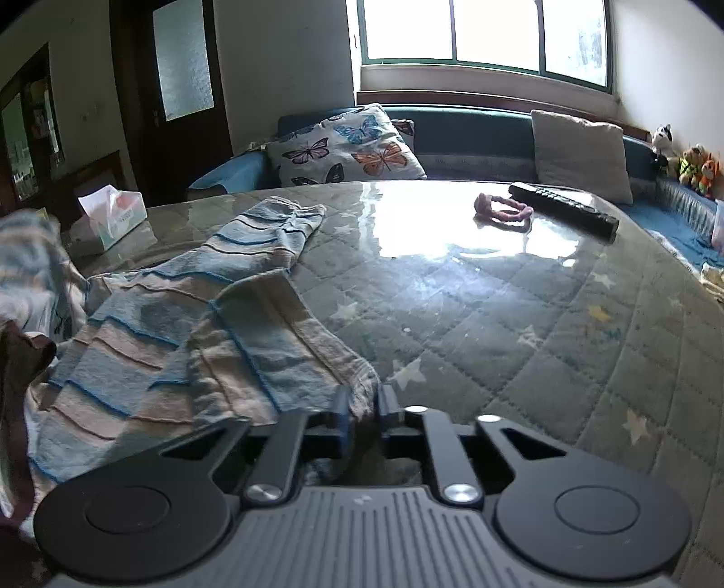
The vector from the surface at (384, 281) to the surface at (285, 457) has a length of 21.2 centimetres.
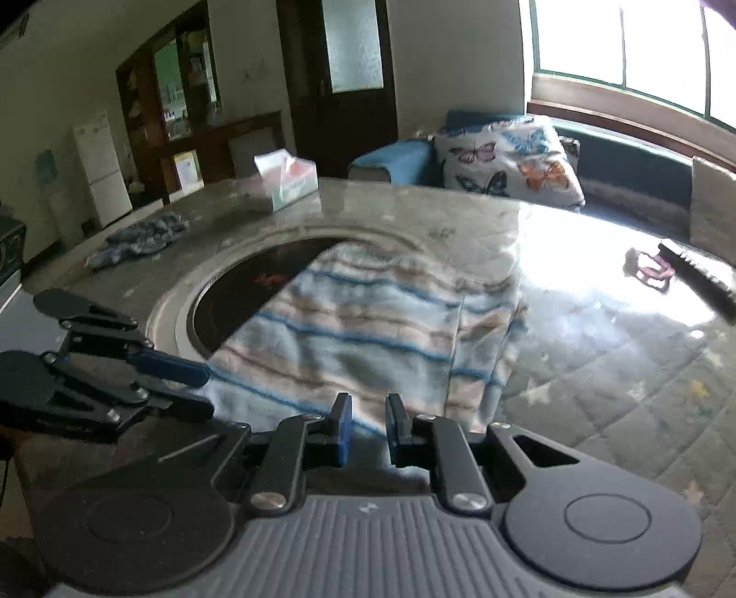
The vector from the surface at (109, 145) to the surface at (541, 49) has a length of 455.0 centimetres.
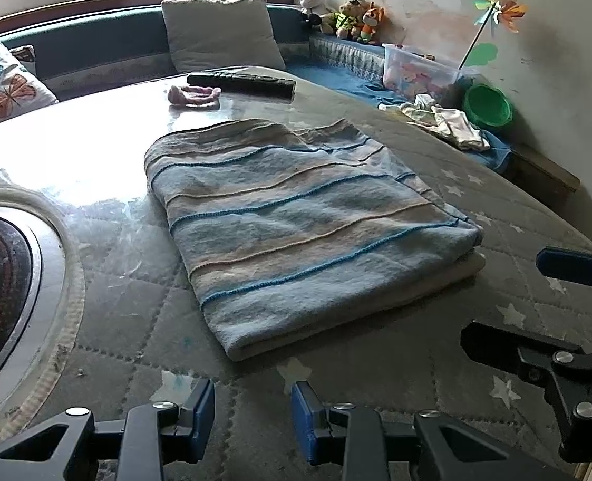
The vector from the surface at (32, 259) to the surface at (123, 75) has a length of 174.3 centimetres.
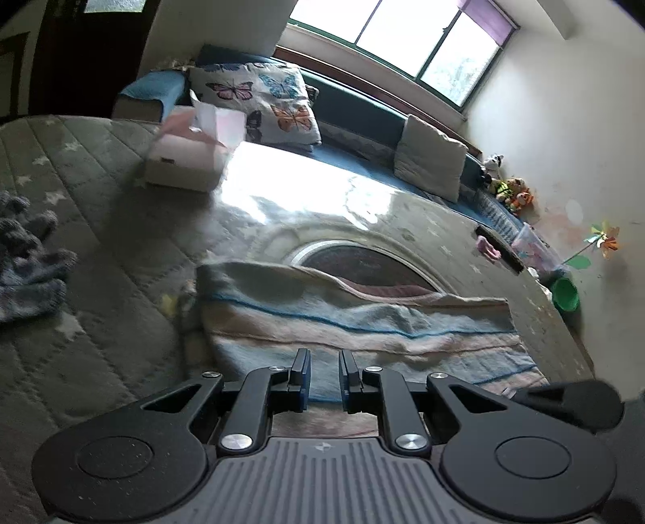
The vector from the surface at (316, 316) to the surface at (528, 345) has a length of 38.3 centimetres.
